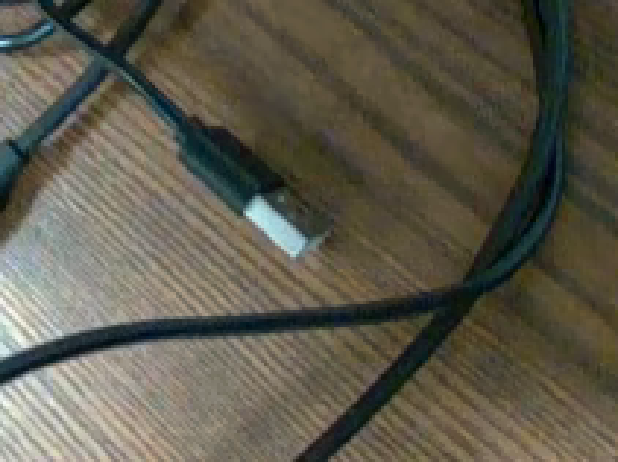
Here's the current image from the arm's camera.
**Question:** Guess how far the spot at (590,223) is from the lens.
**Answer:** ~16.5 cm

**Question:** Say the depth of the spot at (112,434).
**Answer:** ~18.1 cm

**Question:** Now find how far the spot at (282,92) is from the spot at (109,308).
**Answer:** ~5.4 cm

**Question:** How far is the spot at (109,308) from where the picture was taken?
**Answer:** ~18.7 cm

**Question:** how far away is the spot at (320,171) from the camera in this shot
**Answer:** ~18.1 cm

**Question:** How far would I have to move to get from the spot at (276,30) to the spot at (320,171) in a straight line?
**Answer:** ~3.1 cm

